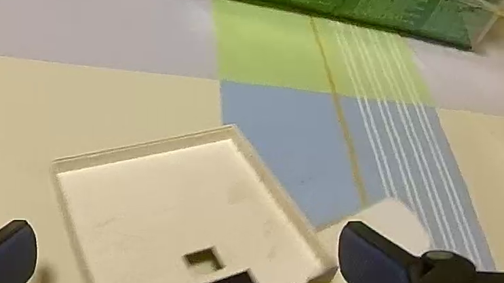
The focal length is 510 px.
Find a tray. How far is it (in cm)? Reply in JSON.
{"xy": [181, 237], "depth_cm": 18.9}
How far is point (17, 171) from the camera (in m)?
0.204
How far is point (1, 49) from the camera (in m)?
0.251
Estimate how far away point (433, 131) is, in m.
0.284
